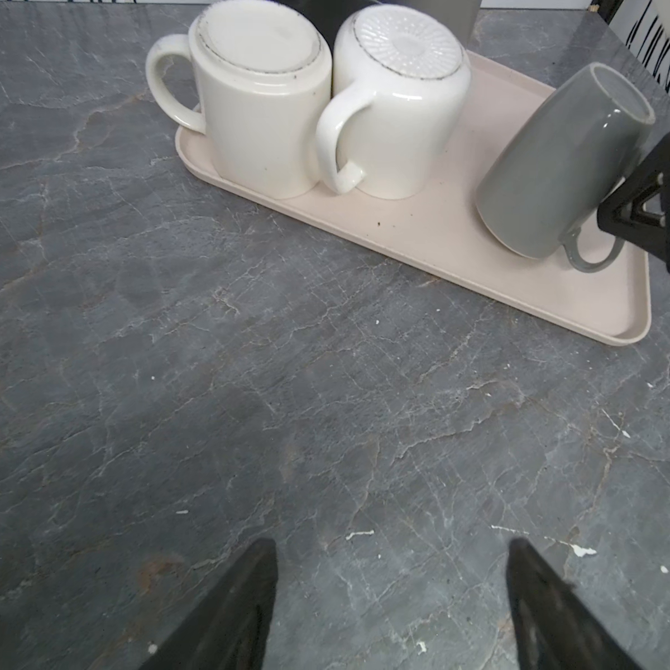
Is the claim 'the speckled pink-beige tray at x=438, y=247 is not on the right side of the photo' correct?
No
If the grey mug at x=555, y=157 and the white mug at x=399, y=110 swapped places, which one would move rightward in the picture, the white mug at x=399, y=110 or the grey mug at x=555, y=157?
The white mug
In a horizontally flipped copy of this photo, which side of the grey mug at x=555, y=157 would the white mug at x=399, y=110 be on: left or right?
Right
